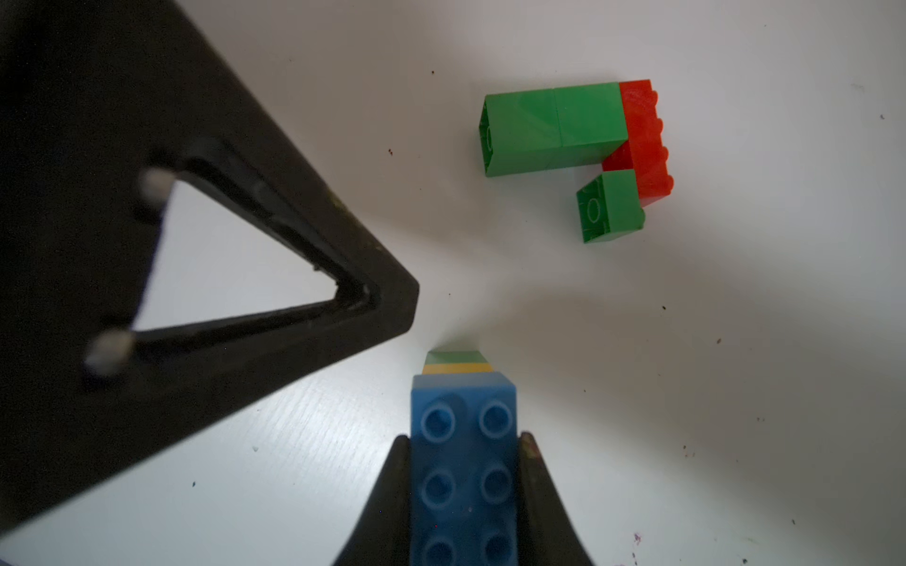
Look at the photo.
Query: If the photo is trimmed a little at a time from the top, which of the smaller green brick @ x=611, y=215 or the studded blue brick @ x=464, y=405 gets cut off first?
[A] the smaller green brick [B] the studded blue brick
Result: [A] the smaller green brick
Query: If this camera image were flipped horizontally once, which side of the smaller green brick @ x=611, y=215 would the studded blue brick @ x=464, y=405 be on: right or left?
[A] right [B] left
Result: [A] right
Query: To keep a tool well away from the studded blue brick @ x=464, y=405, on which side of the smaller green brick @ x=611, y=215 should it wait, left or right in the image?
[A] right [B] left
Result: [A] right
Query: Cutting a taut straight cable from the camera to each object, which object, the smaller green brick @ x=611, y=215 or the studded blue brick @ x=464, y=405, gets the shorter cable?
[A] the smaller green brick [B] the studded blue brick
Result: [B] the studded blue brick
